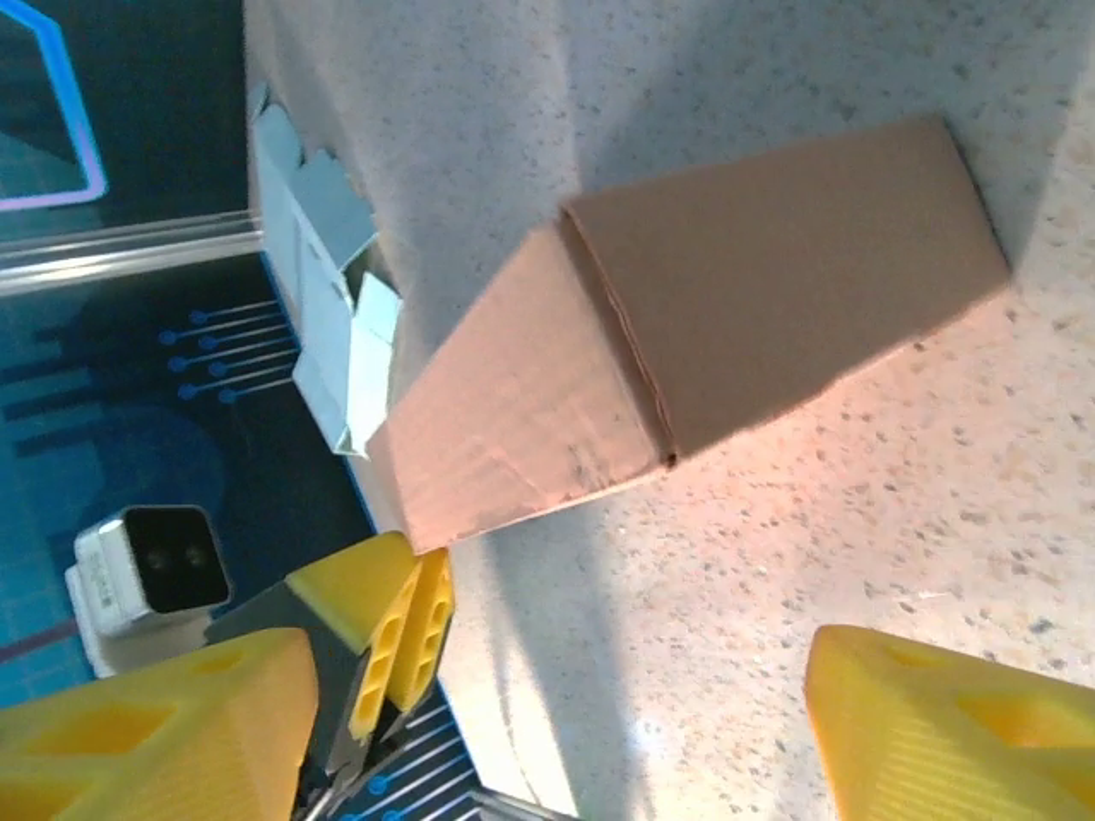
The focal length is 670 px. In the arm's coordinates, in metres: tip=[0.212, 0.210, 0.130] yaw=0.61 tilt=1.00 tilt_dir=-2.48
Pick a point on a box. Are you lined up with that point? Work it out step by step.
Box: pixel (690, 303)
Going straight down, the gripper lands at: (1008, 425)
Error right in the picture ≈ -0.013 m
Error up in the picture ≈ 0.042 m
Picture right, in the arm's axes = (cos(yaw), sin(yaw)) = (cos(0.61), sin(0.61)) = (0.820, 0.573)
Picture up, in the arm's axes = (-sin(yaw), cos(yaw)) = (-0.573, 0.820)
Move = error right * picture right + error up * picture up = -0.013 * (0.820, 0.573) + 0.042 * (-0.573, 0.820) = (-0.035, 0.027) m
New position = tip + move = (0.212, 0.210) + (-0.035, 0.027) = (0.177, 0.237) m
Distance to move = sqrt((-0.035)^2 + 0.027^2) = 0.044 m
Lined up (within 0.02 m)? 0.044 >= 0.02, so no
